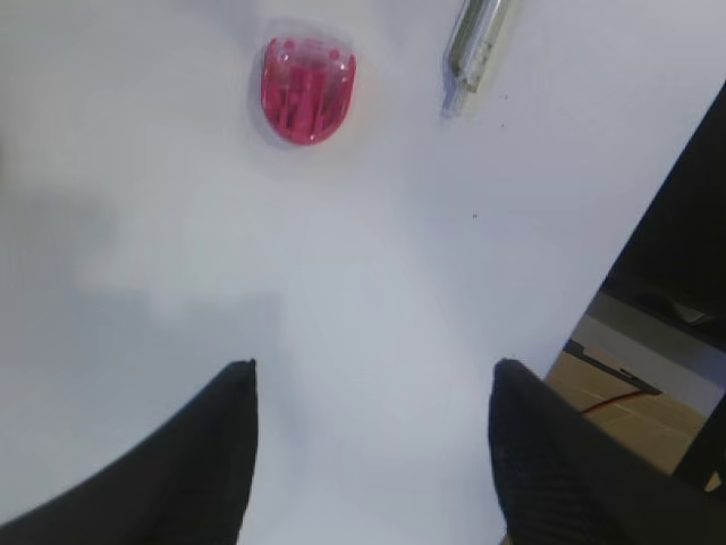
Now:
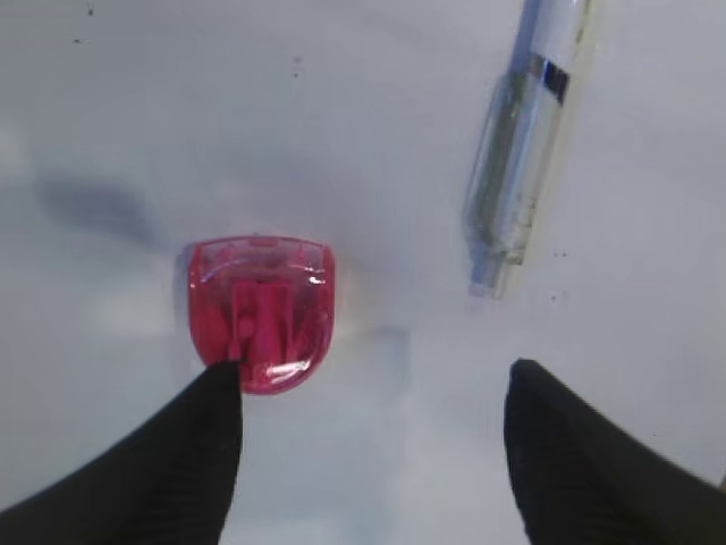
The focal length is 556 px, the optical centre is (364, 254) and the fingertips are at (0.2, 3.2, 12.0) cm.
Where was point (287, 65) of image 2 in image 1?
out of view
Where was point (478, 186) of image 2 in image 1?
[457, 34]
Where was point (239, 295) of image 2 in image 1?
[294, 76]
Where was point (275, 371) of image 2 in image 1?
[306, 131]
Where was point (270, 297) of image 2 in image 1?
[313, 81]
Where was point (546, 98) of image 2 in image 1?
out of view
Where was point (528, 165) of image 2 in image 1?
[488, 19]
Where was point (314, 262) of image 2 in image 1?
[344, 63]
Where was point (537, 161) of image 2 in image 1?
[494, 18]
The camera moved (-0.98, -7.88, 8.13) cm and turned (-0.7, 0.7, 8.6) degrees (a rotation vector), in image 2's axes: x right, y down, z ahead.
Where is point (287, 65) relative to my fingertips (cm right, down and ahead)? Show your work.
Match in image 1: out of view, so can't triangulate
Depth: about 14.0 cm
Right of the camera = (x - centre x) * depth / focal length = (287 - 364) * 14.0 / 556 = -1.9 cm
Down from the camera = (y - centre y) * depth / focal length = (65 - 254) * 14.0 / 556 = -4.8 cm
From the fingertips = (right, down, depth) - fingertips = (-1.9, -4.8, 14.0) - (0.2, 3.2, 12.0) = (-2.1, -8.0, 2.0) cm
Between the fingers? no
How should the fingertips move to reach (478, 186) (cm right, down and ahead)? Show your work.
Match in image 1: (457, 34)
Lens distortion: small
With the camera's turn undone = (457, 34) rotated by (0.7, -0.7, -8.6) degrees = (416, 15)
Parallax in y = 15 - 186 = -171 px
Pixels from centre = 15 - 254 = -239 px
Depth = (focal length * move down - pixels from centre * move ahead) / parallax = (556 * (-7.88) - (-239) * 8.13) / (-171) = (-4381.28 - (-1943.07)) / (-171) = -2438.21 / (-171) = 14.3 cm
Right of the camera = (x - centre x) * depth / focal length = (478 - 364) * 14.3 / 556 = 2.9 cm
Down from the camera = (y - centre y) * depth / focal length = (186 - 254) * 14.3 / 556 = -1.7 cm
From the fingertips = (right, down, depth) - fingertips = (2.9, -1.7, 14.3) - (0.2, 3.2, 12.0) = (2.7, -4.9, 2.3) cm
Between the fingers? no
